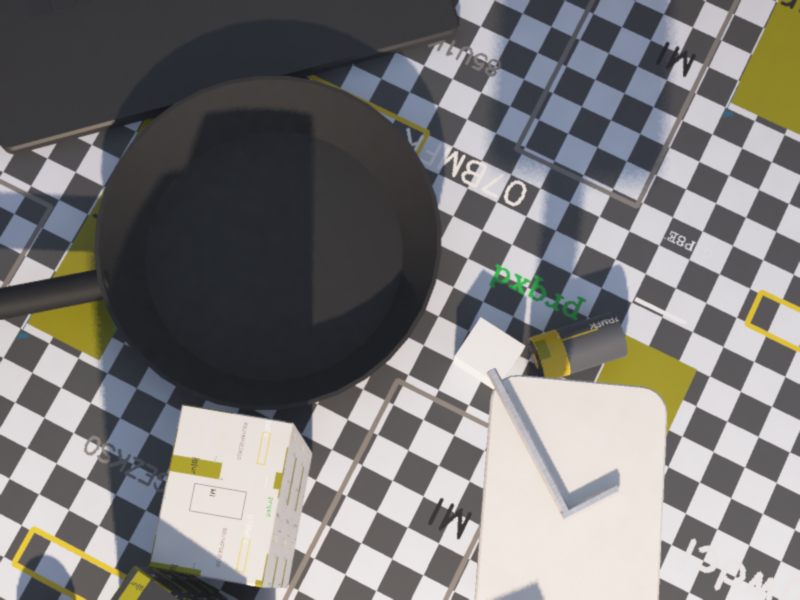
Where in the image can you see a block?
[488,352]

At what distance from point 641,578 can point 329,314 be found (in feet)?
1.159

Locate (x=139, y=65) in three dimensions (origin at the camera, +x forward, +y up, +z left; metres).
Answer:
(0.947, 0.174, 0.193)

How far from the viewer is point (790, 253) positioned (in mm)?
926

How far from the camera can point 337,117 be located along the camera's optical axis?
0.922 metres

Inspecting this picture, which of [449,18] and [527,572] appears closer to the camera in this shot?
[527,572]

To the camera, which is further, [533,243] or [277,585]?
[533,243]

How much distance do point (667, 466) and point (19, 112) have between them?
532mm

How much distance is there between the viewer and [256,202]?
0.931 meters

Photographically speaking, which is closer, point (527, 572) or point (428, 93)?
point (527, 572)

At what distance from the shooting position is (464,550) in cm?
87.9

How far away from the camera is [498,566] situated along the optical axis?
631 mm

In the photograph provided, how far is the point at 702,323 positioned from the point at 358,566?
0.978 feet

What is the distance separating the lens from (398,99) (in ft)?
3.127

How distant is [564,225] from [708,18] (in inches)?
7.82

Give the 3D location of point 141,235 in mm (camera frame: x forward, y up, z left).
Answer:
(920, 46, 186)

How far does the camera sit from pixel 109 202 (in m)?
0.892

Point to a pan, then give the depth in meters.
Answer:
(260, 244), 0.924 meters

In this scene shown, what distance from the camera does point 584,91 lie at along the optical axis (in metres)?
0.954
